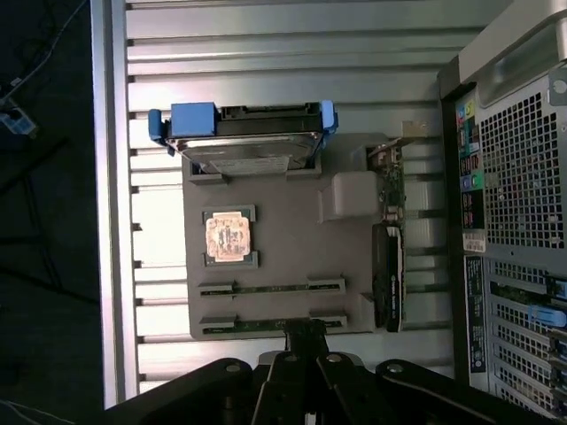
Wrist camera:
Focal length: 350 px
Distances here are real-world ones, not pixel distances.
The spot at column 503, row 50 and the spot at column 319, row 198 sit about 7.7 inches from each other.
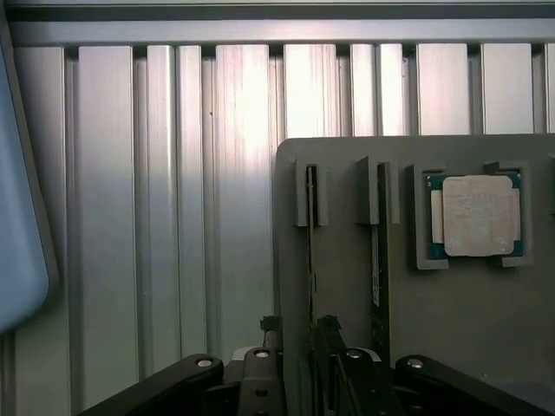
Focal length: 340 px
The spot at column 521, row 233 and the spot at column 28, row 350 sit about 11.3 inches from each other.
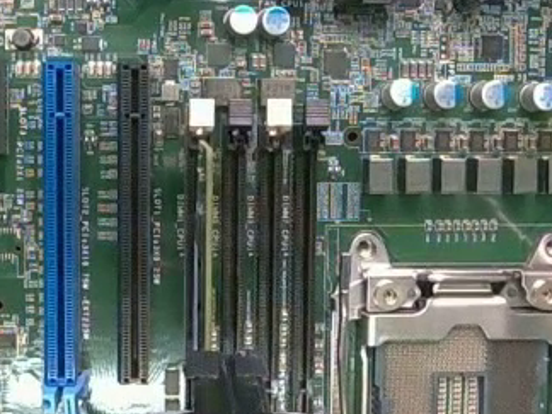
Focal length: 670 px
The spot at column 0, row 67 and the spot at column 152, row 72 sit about 1.7 inches from each other.
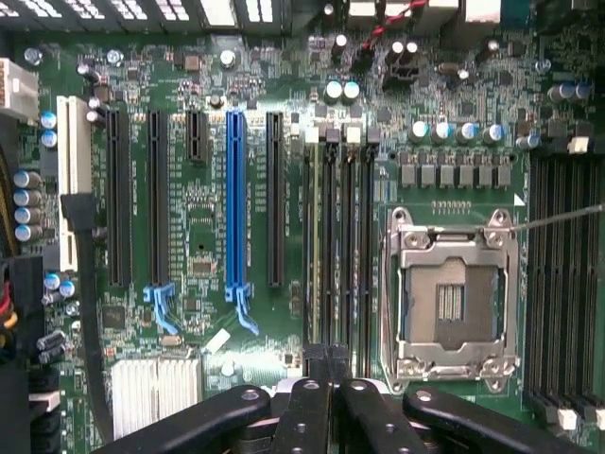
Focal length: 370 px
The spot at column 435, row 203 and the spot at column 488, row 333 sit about 3.0 inches from each other.
